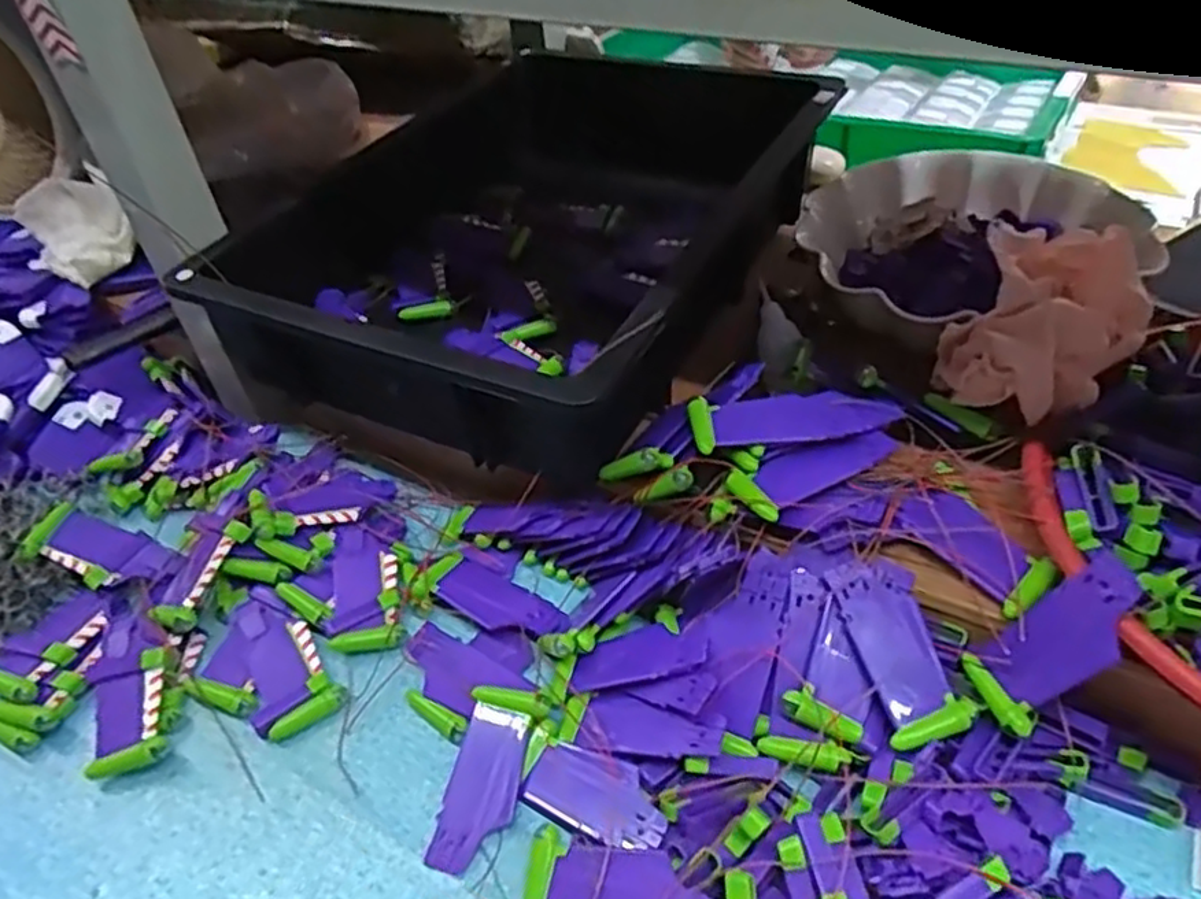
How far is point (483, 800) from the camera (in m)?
0.410
